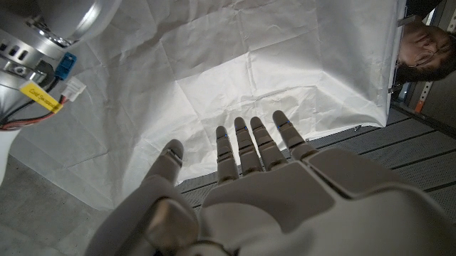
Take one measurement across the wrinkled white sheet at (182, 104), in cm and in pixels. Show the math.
Real size ≈ 128.2 cm
Endpoints: (68, 104), (388, 104)
Apparent size = 388 - 68 = 320 px
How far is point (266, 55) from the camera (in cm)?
49.9
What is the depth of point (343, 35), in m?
0.514
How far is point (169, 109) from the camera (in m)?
0.581
